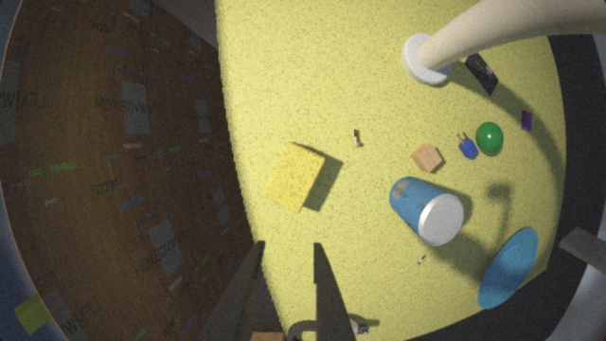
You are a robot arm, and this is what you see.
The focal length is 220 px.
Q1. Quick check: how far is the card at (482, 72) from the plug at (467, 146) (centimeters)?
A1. 16.4 cm

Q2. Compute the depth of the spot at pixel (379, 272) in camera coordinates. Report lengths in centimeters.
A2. 35.1 cm

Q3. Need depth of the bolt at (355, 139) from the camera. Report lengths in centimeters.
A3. 31.0 cm

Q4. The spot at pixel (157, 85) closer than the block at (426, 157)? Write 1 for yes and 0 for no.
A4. 0

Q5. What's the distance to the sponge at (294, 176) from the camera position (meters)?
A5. 0.295 m

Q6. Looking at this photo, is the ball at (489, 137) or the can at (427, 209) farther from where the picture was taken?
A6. the ball

